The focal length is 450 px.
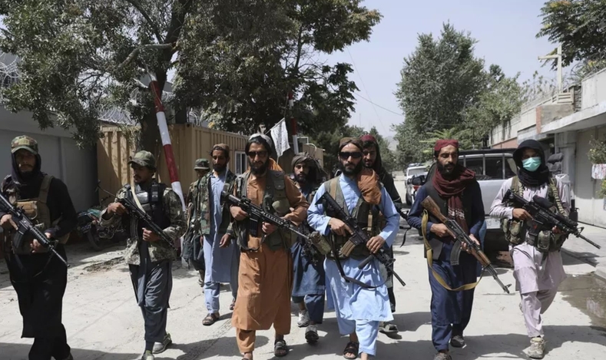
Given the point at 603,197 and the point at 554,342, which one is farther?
the point at 603,197

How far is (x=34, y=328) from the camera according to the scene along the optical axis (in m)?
3.23

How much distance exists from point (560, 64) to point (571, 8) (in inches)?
192

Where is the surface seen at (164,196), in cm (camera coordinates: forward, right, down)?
(384, -118, 14)

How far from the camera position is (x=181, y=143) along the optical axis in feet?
34.5

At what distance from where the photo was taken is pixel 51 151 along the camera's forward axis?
9.90 meters

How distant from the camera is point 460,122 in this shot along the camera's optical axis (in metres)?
29.3

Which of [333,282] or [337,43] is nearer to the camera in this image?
[333,282]

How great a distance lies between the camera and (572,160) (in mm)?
13388

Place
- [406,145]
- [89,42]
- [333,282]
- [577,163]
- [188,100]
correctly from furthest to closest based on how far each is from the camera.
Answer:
1. [406,145]
2. [577,163]
3. [188,100]
4. [89,42]
5. [333,282]

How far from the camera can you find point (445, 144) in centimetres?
360

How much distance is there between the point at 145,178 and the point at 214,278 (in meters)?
1.50

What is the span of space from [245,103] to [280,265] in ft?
37.0

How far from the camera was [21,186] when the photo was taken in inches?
132

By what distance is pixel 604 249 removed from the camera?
837 cm

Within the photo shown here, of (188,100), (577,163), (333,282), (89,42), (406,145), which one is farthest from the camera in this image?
(406,145)

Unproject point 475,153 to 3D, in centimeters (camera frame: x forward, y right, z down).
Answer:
(812, 315, -49)

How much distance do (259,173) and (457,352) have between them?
2.31 metres

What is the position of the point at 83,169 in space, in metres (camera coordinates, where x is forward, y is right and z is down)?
(10.90, -5.33, -0.26)

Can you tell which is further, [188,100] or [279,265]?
[188,100]

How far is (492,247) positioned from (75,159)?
933 centimetres

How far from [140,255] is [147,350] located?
2.52 ft

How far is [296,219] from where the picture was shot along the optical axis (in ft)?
12.2
